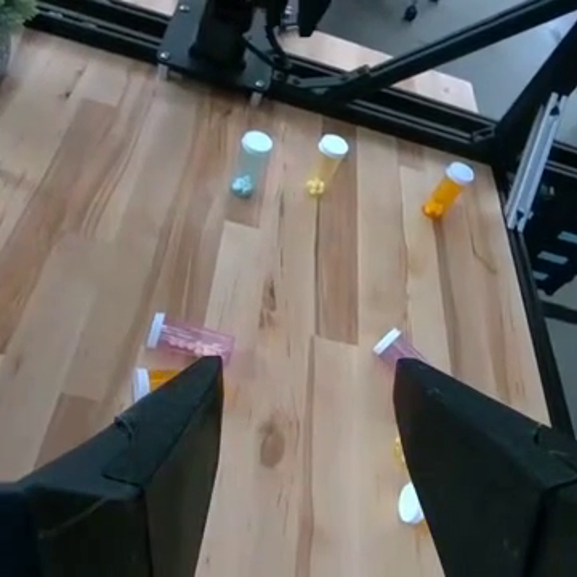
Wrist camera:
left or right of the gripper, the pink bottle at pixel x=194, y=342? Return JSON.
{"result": "left"}
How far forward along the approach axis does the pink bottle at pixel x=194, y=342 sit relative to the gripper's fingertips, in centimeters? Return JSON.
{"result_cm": 27.1}
